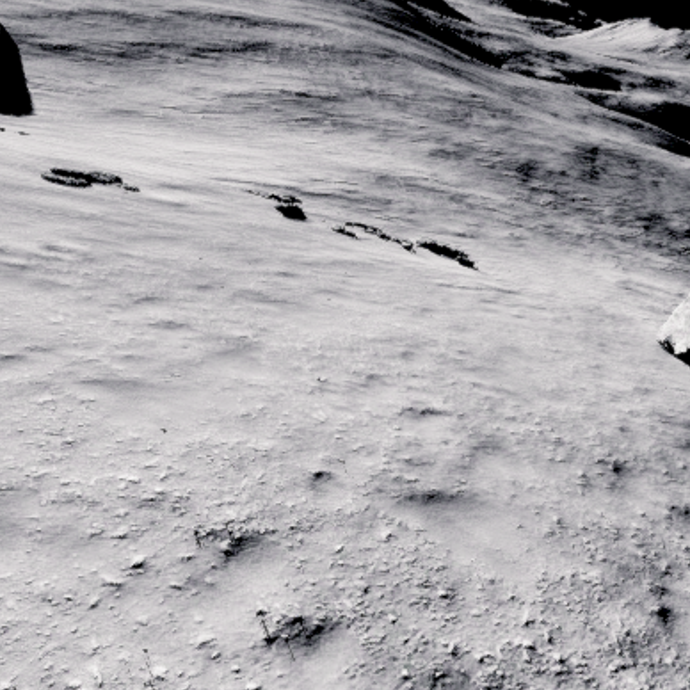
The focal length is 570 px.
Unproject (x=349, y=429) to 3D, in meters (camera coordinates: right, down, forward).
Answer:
(0.11, 1.13, 7.86)

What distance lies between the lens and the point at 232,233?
51.6ft

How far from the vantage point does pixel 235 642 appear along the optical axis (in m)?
4.70

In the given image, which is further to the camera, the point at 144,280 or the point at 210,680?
the point at 144,280

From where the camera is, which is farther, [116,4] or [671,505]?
[116,4]

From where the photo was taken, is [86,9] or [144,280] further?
[86,9]

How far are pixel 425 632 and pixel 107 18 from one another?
8371cm

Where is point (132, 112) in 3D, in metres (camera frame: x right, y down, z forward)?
(-15.15, -17.12, 43.91)

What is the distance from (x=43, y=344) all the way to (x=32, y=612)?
4.43m

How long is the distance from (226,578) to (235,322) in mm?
5540

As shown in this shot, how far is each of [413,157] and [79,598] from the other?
4229 centimetres

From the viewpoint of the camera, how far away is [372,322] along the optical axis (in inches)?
454

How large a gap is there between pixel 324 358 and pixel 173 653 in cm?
554

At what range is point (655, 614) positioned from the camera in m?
5.88

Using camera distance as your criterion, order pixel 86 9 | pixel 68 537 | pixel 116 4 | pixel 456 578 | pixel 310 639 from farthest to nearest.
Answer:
pixel 116 4, pixel 86 9, pixel 456 578, pixel 68 537, pixel 310 639

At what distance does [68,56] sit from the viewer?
186 ft

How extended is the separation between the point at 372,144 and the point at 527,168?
14.5 meters

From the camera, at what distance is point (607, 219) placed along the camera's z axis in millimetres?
41494

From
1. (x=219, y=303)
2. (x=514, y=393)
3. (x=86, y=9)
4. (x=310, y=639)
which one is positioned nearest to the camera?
(x=310, y=639)

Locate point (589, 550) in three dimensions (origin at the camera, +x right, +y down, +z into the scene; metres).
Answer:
(2.97, 2.48, 6.61)

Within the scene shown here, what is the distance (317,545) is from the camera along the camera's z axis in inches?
228

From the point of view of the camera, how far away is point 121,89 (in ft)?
166

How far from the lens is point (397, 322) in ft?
38.8
